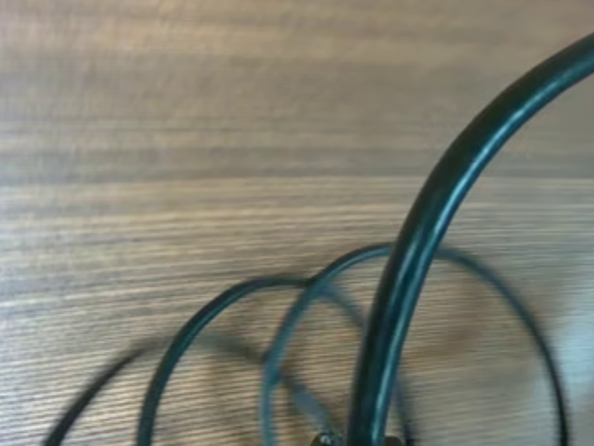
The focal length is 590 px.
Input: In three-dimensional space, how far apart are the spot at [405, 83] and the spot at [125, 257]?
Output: 14.6 centimeters
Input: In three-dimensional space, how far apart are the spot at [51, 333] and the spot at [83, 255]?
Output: 3.2 centimeters
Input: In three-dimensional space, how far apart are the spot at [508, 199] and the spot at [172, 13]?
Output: 17.3 centimeters
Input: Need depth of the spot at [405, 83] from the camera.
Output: 27.4 centimeters
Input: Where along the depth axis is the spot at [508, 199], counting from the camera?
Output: 27.9 centimeters
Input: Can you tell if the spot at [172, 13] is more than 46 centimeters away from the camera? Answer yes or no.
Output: No
